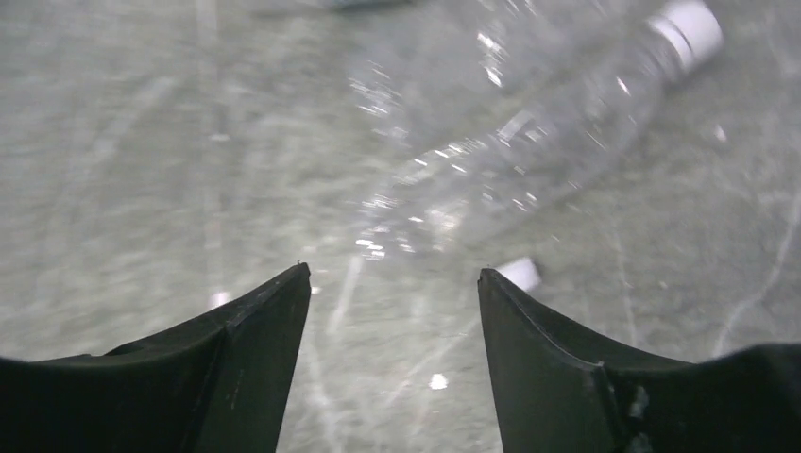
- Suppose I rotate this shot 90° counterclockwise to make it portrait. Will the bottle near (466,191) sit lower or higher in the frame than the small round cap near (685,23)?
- lower
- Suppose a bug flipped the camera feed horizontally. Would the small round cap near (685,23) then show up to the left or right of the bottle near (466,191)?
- left
